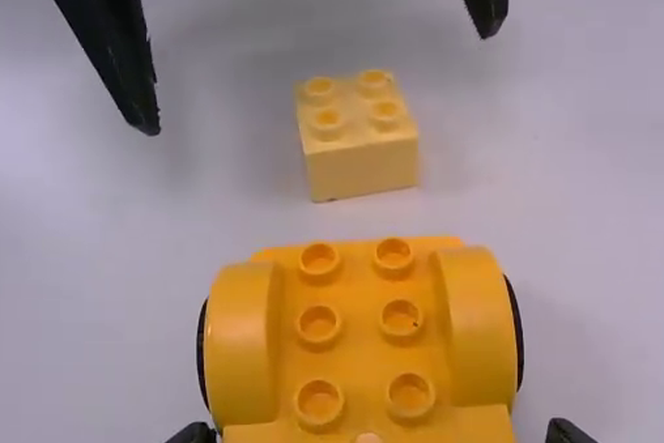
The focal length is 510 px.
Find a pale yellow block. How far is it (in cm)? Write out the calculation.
Location: (362, 167)
Opposite edges: (349, 77), (368, 193)
Size in pixels = sqrt((368 - 349)**2 + (193 - 77)**2) = 118 px
True size ~ 3.6 cm
Distance from the camera = focal length * true size / size in pixels = 510 * 3.6 / 118 = 15.6 cm
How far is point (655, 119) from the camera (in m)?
0.173
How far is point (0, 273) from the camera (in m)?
0.140
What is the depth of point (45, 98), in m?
0.192
